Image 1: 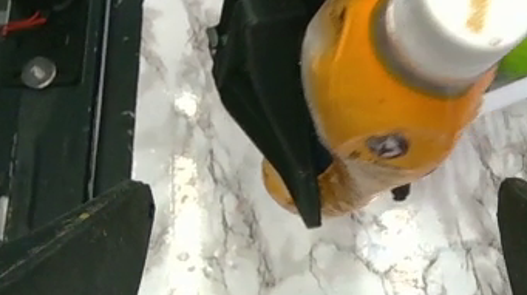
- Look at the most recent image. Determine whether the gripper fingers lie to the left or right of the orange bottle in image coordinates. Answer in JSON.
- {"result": "left"}
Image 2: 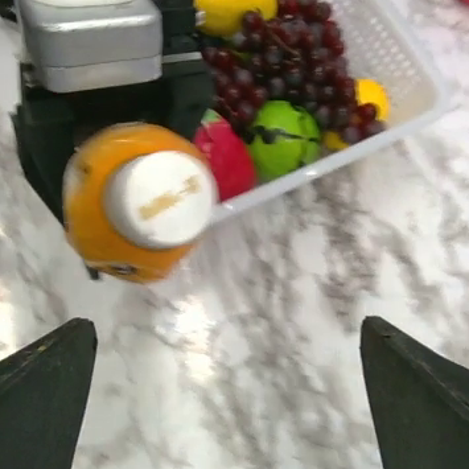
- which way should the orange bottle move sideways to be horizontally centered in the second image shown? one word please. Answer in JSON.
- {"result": "right"}
